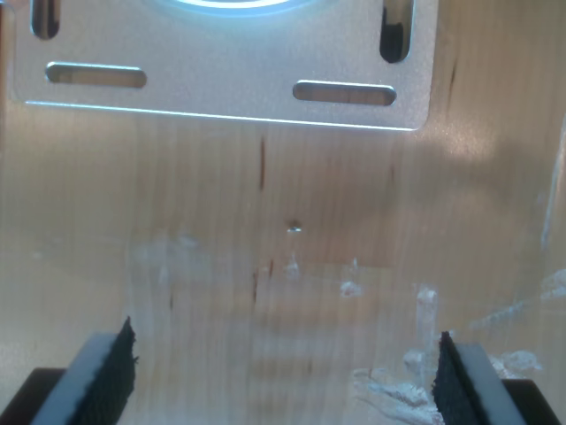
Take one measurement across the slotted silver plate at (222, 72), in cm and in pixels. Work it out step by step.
Actual size ≈ 12.9 cm
Opposite edges: (14, 65), (432, 65)
Size in pixels = 432 − 14 = 418 px
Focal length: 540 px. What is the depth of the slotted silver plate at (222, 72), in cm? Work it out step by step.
Depth = focal length × actual size ÷ size in pixels = 540 × 12.9 ÷ 418 = 16.7 cm
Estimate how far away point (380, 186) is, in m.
0.173
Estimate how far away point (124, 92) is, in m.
0.168
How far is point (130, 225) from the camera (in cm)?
17.8
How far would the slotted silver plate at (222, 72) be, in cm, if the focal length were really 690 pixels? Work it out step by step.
Depth = focal length × actual size ÷ size in pixels = 690 × 12.9 ÷ 418 = 21.3 cm
